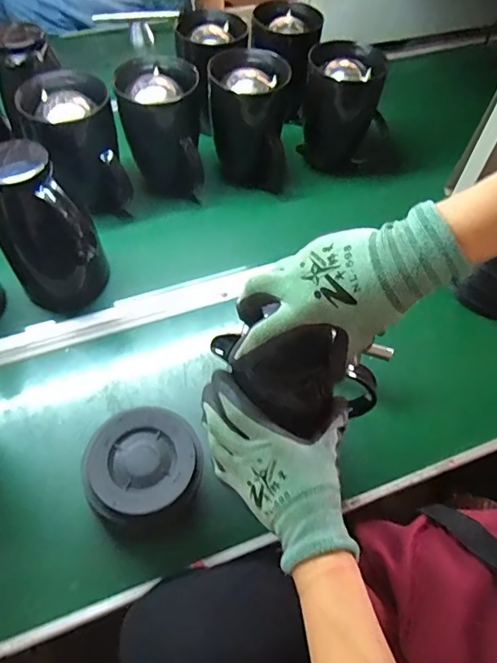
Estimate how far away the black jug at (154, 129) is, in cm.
77.8
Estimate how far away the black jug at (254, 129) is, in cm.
80.9
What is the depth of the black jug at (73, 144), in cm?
74.0
